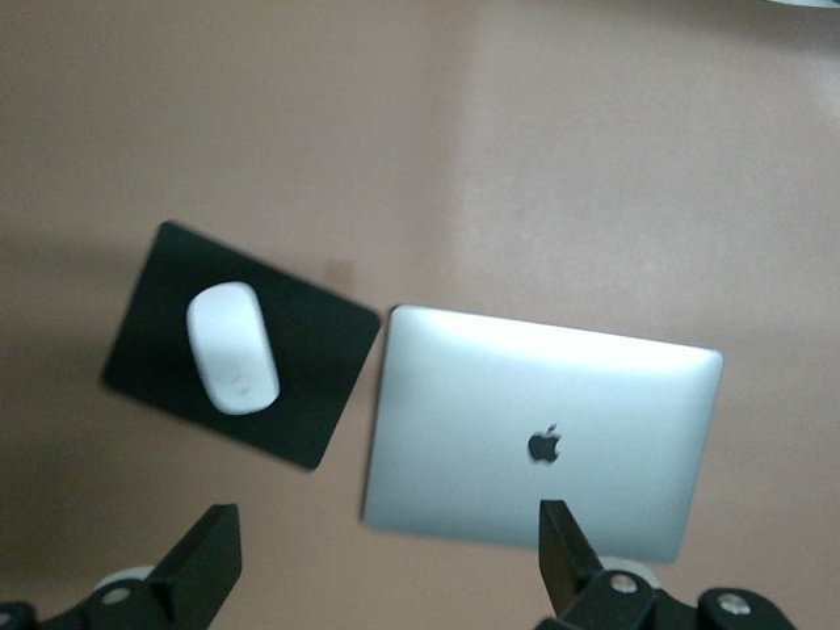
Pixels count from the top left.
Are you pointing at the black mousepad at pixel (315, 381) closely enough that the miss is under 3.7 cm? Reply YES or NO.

NO

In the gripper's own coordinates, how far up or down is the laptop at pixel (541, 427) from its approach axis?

6.0 cm down

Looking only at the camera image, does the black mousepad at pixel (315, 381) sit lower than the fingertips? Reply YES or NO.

NO

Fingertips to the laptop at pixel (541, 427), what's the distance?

31.9 cm

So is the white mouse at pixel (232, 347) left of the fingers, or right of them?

left

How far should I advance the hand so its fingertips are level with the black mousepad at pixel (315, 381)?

28.9 cm

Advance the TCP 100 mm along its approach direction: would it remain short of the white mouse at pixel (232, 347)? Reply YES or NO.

YES

